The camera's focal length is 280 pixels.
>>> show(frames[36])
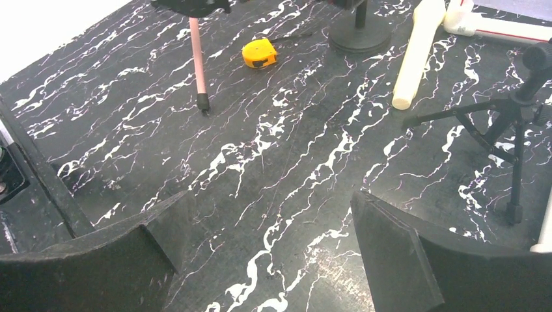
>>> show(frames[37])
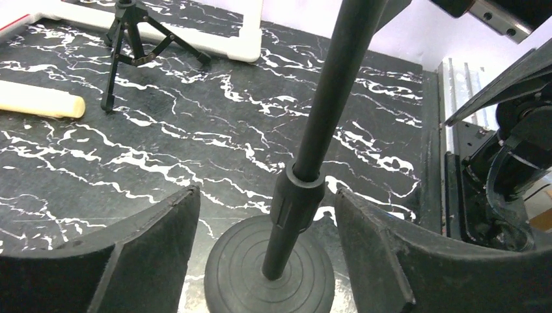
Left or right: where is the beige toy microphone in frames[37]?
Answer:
Left.
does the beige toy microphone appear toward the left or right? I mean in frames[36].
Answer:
Right.
